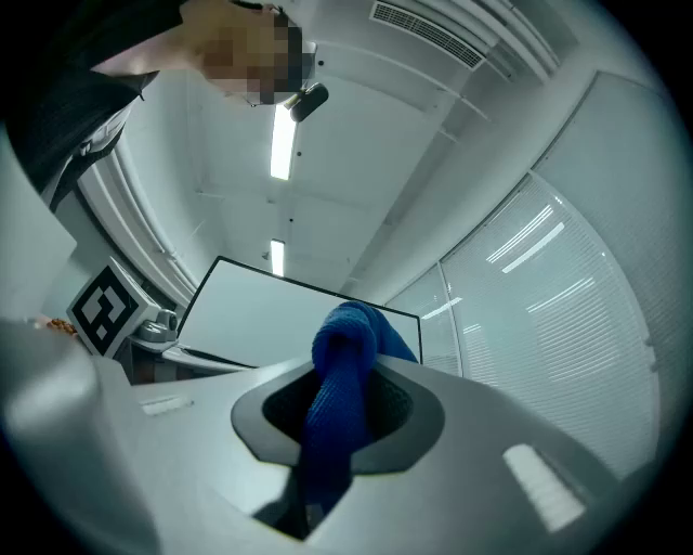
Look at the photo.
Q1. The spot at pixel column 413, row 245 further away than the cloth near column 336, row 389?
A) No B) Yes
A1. B)

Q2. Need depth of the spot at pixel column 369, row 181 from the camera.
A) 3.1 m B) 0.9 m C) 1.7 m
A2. C)

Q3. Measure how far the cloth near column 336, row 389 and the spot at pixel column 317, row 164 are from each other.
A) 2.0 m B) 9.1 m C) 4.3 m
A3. A)

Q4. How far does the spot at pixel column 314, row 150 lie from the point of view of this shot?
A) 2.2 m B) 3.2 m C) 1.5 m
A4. C)

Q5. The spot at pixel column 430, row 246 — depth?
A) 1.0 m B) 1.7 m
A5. B)

